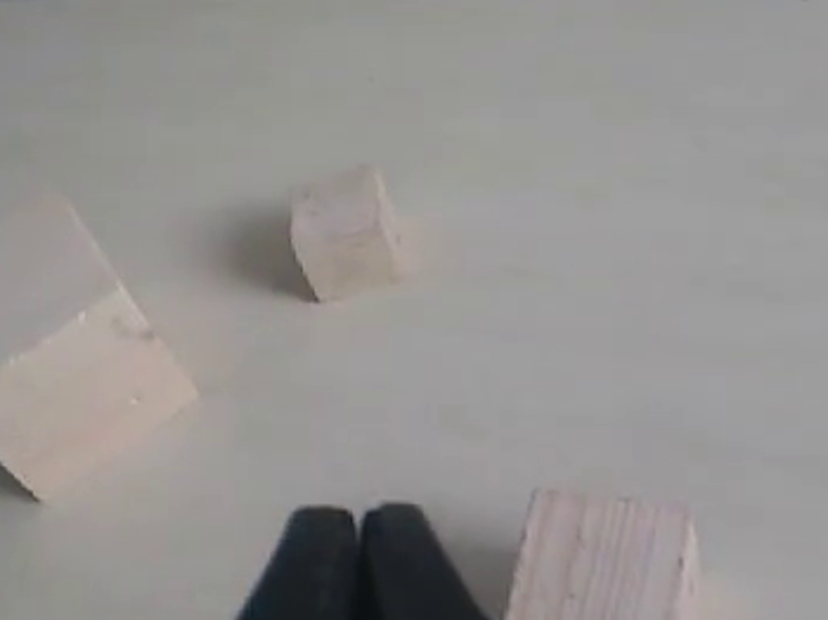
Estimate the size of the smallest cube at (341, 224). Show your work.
Real size ≈ 5.1 cm
Endpoints: (327, 179), (363, 289)
Size in the image = √((363 - 327)² + (289 - 179)²) = 116 px
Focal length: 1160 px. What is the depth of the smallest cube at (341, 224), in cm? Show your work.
Depth = focal length · real size / size in the image = 1160 · 5.1 / 116 = 51.0 cm
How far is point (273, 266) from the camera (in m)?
0.543
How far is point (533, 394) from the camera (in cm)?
45.7
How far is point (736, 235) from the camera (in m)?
0.477
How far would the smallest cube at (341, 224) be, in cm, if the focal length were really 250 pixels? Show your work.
Depth = focal length · real size / size in the image = 250 · 5.1 / 116 = 11.0 cm
